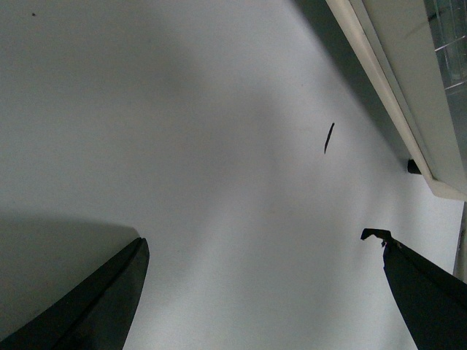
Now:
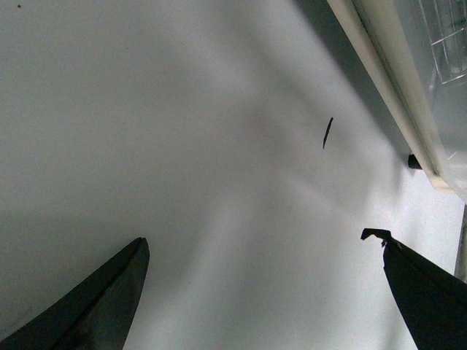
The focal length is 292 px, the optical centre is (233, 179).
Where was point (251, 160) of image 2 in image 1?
[253, 163]
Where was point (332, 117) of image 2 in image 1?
[333, 123]
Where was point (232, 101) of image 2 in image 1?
[236, 105]
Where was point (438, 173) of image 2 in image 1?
[436, 178]
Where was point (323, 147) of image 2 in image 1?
[324, 152]
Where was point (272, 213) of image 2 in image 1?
[274, 216]
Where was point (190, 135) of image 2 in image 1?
[195, 139]
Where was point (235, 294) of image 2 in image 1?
[237, 296]
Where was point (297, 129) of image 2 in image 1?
[299, 133]
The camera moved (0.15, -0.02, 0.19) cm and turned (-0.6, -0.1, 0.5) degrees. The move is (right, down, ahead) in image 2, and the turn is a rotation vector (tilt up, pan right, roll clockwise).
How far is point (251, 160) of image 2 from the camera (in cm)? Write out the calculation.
In image 1: (253, 163)
Lens distortion: small
Corrected for the turn = (253, 163) rotated by (0.6, 0.1, -0.5) degrees = (253, 160)
Disparity in x = 253 − 251 = 2 px, too small to triangulate
Depth by eye ≈ 13.8 cm
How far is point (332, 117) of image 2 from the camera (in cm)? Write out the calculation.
In image 1: (333, 123)
Lens distortion: small
Corrected for the turn = (333, 123) rotated by (0.6, 0.1, -0.5) degrees = (333, 119)
Disparity in y = 119 − 117 = 2 px, too small to triangulate
Depth by eye ≈ 19.0 cm
